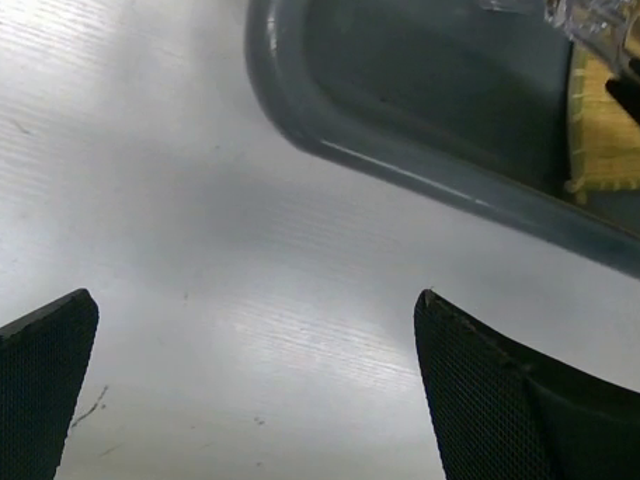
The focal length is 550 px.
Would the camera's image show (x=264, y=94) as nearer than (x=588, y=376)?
No

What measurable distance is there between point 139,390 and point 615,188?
377mm

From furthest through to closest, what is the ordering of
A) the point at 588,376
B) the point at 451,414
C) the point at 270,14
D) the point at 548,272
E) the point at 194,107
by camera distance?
the point at 548,272
the point at 194,107
the point at 270,14
the point at 451,414
the point at 588,376

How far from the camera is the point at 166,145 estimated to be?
1.083 ft

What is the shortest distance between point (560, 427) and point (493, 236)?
1.215 ft

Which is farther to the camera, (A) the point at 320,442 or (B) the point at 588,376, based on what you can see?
(A) the point at 320,442

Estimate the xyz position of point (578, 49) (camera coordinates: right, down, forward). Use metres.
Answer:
(0.176, -0.130, 0.388)

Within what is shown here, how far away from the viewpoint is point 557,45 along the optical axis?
1.286ft

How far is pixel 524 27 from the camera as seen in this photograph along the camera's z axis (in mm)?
380

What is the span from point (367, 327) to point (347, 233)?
78 millimetres

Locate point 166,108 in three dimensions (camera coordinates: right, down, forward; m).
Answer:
(-0.092, -0.079, 0.323)

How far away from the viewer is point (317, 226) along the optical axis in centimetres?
38.1

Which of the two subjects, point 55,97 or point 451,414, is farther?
point 55,97

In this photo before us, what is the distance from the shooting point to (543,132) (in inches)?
16.18

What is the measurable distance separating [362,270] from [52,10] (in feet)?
0.844

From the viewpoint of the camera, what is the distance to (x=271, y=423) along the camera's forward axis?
421 millimetres

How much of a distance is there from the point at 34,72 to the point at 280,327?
228 millimetres

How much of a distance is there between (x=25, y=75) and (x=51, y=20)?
0.033 m

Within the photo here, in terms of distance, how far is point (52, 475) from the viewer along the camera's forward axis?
11.7 cm

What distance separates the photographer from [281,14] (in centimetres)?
19.0

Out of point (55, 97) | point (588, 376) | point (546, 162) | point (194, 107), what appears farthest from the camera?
point (546, 162)

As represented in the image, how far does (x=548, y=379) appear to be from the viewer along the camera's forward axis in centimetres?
9.0

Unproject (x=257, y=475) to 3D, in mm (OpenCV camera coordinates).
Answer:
(-50, 186, 433)
